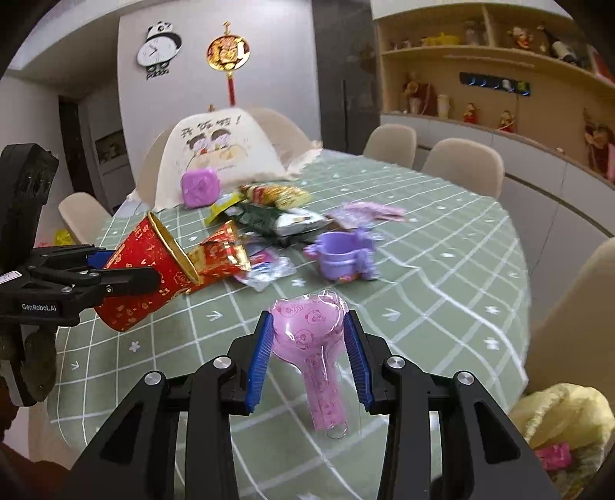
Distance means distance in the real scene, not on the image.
Going straight from the spot at (251, 150) to the spot at (165, 372) covers 560 millimetres.
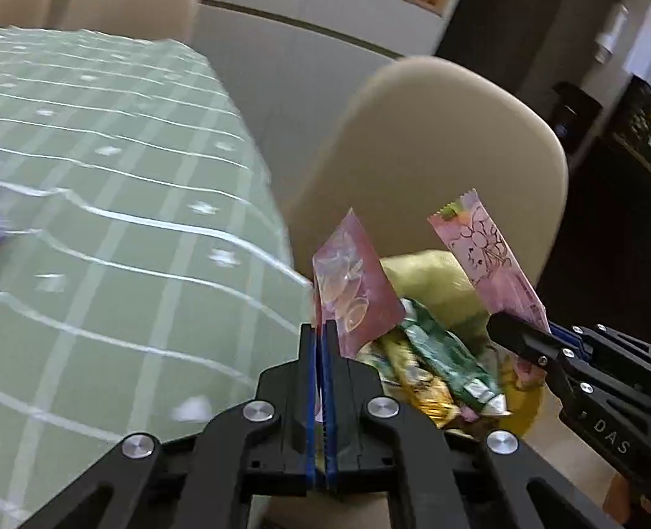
Going straight from the spot at (500, 59) to the spot at (522, 353) covers 3050 millimetres.
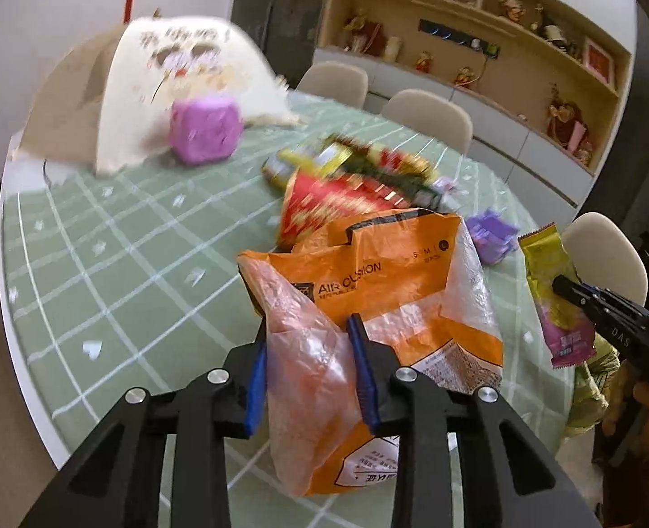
Going straight from the spot at (388, 255) to the spot at (317, 141) covers 382 millimetres.
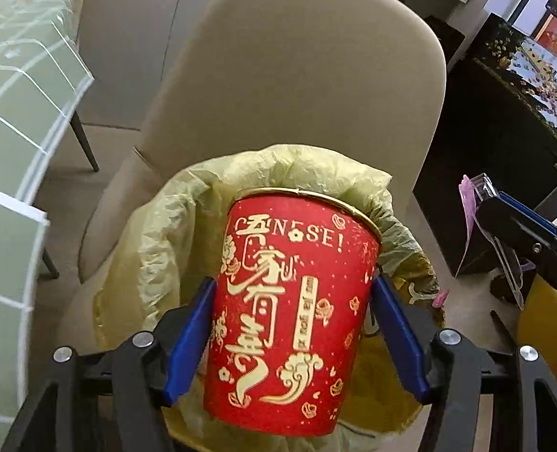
Going straight from the spot at (440, 71) to the spot at (153, 244) covers 442 millimetres.
